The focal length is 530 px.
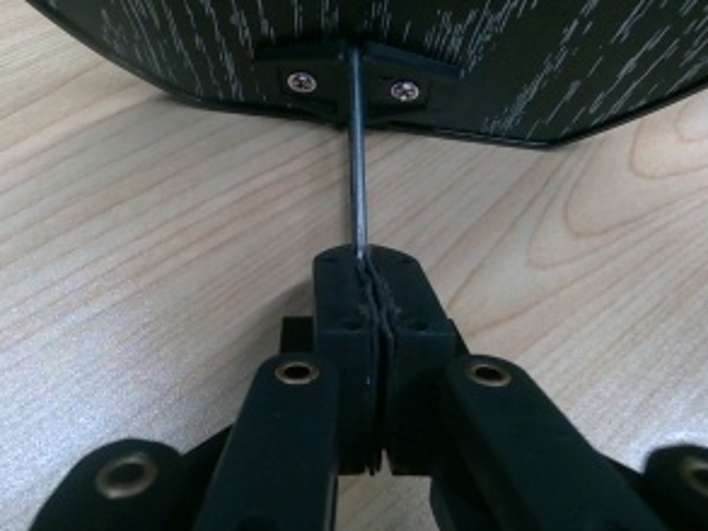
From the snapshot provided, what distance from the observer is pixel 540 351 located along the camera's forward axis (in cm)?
11.4

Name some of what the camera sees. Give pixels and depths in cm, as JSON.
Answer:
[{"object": "thin metal stem", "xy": [356, 153], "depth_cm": 10.5}]

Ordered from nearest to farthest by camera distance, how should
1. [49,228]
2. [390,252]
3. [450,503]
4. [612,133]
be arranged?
[450,503] < [390,252] < [49,228] < [612,133]

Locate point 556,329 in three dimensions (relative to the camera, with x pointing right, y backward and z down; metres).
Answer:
(0.043, -0.117, 0.014)

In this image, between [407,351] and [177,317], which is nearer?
[407,351]

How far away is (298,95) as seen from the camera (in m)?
0.111

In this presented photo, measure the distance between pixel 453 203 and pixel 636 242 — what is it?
0.044 metres

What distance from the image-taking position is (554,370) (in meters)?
0.112

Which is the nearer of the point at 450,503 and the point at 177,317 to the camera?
the point at 450,503

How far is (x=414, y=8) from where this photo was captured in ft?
0.323

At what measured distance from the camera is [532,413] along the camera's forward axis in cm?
6.4

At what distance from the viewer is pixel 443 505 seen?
71mm

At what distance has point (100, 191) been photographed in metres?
0.126

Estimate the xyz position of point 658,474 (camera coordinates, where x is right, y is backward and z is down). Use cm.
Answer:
(3.3, -6.0, 2.3)

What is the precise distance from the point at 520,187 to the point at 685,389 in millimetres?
58

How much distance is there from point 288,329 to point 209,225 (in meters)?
0.048

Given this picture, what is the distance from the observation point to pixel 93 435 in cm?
9.6

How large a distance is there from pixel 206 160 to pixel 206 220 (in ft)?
0.064
